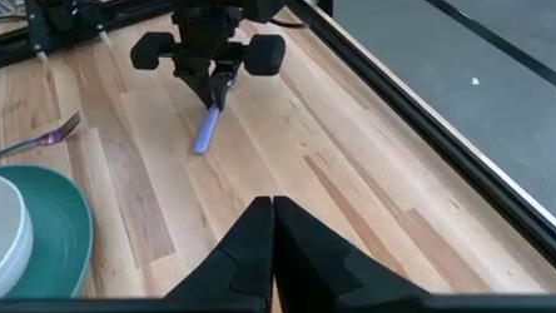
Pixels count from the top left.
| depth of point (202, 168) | 49.0 cm. |
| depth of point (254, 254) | 7.2 cm. |
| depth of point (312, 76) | 59.3 cm. |
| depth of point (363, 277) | 6.7 cm. |
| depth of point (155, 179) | 48.1 cm. |
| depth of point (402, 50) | 209.5 cm. |
